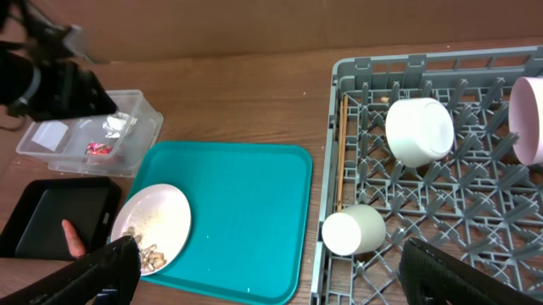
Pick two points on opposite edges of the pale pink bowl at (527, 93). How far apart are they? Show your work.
Actual span ~ 11.8 cm
Edge pixels: (525, 77), (525, 164)
Span in pixels = 164 - 77 = 87 px
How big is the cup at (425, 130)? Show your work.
Actual span ~ 10.7 cm
Edge pixels: (387, 136), (452, 127)
Span in pixels = sqrt((452 - 387)**2 + (136 - 127)**2) = 66 px
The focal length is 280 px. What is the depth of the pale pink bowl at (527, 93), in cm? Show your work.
Distance from the camera = focal length * actual span / span in pixels = 280 * 11.8 / 87 = 38.0 cm
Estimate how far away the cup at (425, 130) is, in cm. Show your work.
Distance from the camera = focal length * actual span / span in pixels = 280 * 10.7 / 66 = 45.4 cm
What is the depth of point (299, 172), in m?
0.559
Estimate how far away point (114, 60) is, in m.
0.940
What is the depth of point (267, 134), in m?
0.630
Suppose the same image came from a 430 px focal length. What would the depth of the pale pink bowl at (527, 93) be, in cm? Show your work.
Distance from the camera = focal length * actual span / span in pixels = 430 * 11.8 / 87 = 58.3 cm
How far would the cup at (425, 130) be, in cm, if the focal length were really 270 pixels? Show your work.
Distance from the camera = focal length * actual span / span in pixels = 270 * 10.7 / 66 = 43.8 cm
